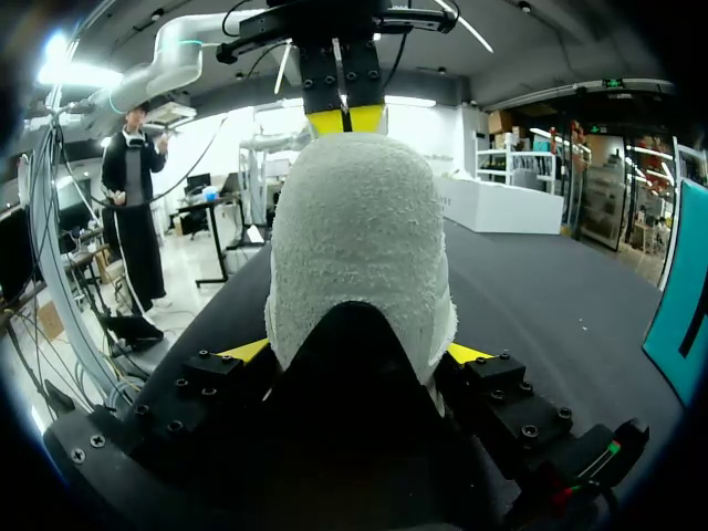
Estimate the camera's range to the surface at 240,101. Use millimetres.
It's 3699 mm away.

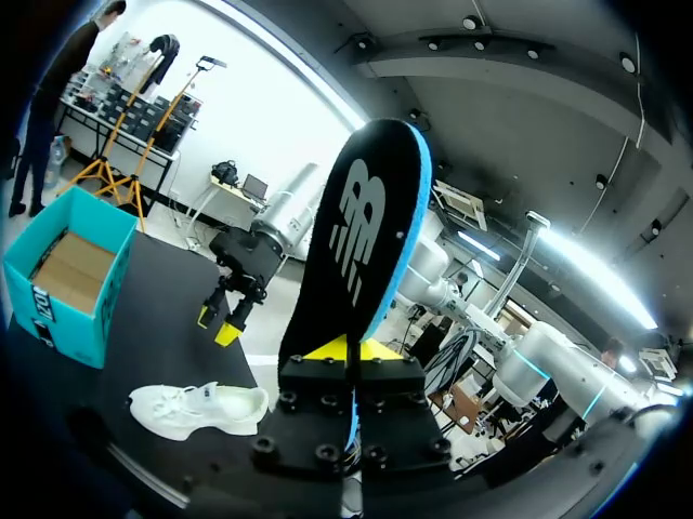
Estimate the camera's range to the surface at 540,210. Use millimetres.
It's 3123 mm away.

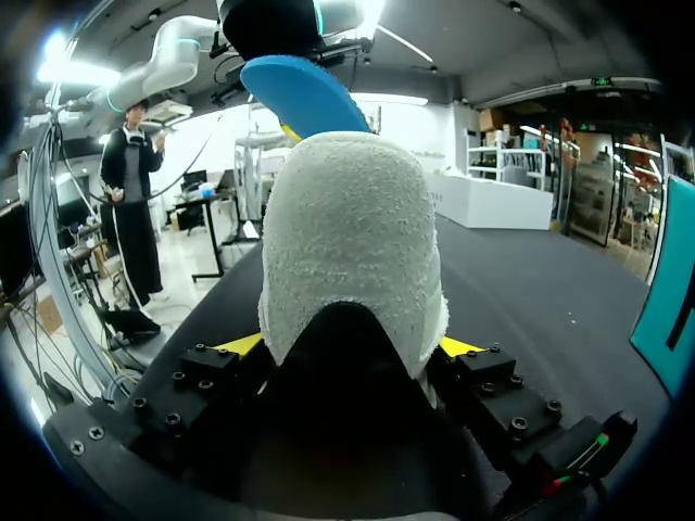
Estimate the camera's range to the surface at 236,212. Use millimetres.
It's 2094 mm away.

